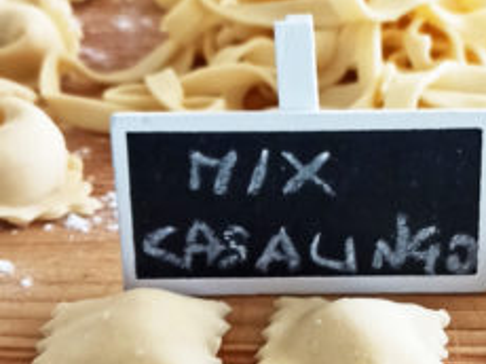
The scene depth at the price tag at (307, 195) is 494 millimetres.
Along the camera's viewing axis, the wooden sign stick at (296, 64) is 484 millimetres out.
As far as I can tell, the surface at (288, 199) is 494 millimetres from the camera.
distance from the price tag at (307, 195) to the white wooden frame at (301, 128) is roughly 17 millimetres
